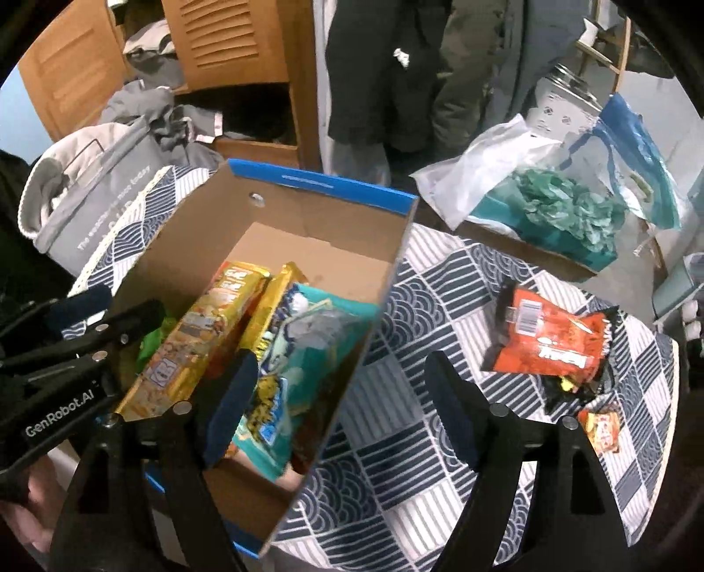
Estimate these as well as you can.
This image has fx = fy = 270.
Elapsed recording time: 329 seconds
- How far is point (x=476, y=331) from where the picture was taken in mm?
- Approximately 273 millimetres.
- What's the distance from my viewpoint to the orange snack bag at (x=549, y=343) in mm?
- Approximately 196 millimetres.
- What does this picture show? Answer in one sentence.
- A black gripper is held over a table with a patterned cloth, where an open cardboard box holds colourful snack packages and a few more packets lie to the right.
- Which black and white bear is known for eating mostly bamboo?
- The giant panda
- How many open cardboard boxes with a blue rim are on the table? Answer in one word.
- One
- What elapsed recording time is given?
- 329 seconds
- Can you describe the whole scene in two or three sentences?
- A table covered with a blue and white patterned cloth holds an open cardboard box of brightly coloured snack packages, with more packets lying loose on the right. Black gripper fingers reach in from the bottom and left edges. Behind the table are wooden louvred doors, a grey fabric bag, hanging dark clothes and some plastic bags.
